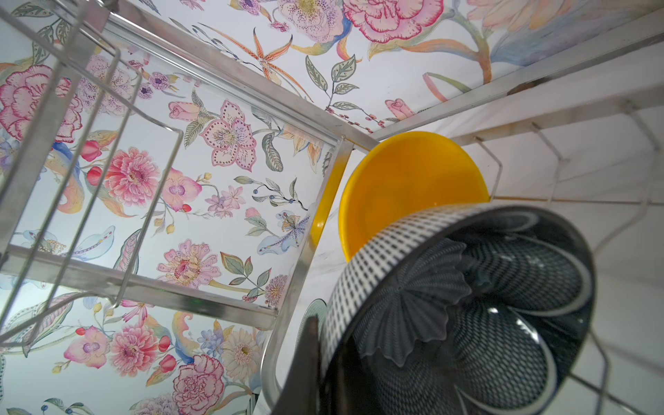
Need the closer of the spot at (378, 389) and the spot at (563, 90) to the camera.
The spot at (378, 389).
Depth-wise, how much farther is the spot at (486, 71) than the spot at (130, 24)? In centimetres, please. No need to be exact.
14 cm.
please estimate depth for the spot at (515, 360)
In centimetres, please. No need to be exact.
11 cm.
How far off is the spot at (504, 34) from whoever took this picture? In centimetres, please. No need to be exact.
24 cm.
Report the depth value at the spot at (214, 64). In centimetres, please. No need to be exact.
17 cm.
